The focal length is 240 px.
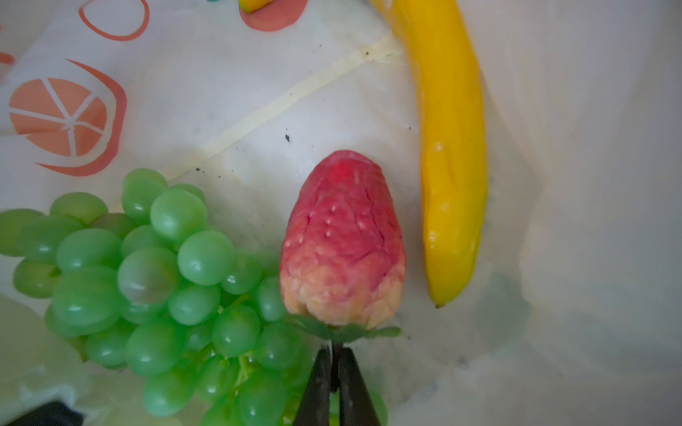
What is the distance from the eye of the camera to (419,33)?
10.4 centimetres

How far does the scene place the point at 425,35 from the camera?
0.103 meters

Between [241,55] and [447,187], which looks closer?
[447,187]

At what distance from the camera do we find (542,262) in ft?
0.373

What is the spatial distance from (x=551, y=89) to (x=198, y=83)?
190 millimetres

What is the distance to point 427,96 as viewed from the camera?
0.103 metres

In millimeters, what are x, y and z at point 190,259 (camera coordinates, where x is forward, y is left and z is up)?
(84, 50, -11)

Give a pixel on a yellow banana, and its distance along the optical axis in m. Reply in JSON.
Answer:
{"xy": [450, 147], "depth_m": 0.098}

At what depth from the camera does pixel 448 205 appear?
0.320 feet

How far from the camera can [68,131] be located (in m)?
0.156

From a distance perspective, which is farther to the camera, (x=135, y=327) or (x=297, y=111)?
(x=297, y=111)

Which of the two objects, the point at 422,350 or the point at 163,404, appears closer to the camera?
the point at 163,404

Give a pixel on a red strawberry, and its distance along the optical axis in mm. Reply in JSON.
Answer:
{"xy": [341, 239], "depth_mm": 85}

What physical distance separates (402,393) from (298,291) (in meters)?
0.083

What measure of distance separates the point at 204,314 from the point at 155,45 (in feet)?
0.526

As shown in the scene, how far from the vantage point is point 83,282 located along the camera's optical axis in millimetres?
80

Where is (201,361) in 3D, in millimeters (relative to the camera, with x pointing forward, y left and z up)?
(103, 57, -55)

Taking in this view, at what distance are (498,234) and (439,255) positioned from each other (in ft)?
0.141

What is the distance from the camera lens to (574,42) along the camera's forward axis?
4.57 inches
